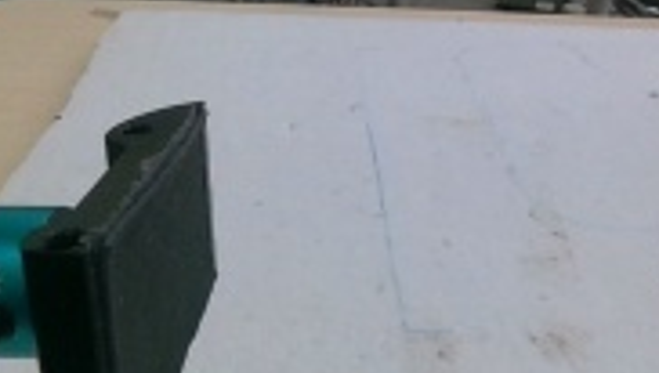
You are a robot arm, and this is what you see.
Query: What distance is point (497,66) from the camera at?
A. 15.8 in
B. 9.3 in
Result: A
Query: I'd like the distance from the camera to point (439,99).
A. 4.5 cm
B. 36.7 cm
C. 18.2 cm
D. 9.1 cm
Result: B
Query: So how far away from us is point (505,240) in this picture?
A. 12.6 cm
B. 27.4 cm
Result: B
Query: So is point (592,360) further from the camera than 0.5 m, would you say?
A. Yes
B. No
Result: B
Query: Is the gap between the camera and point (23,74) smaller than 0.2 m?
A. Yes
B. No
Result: B
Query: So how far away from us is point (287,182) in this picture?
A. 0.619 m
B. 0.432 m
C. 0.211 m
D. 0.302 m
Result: D
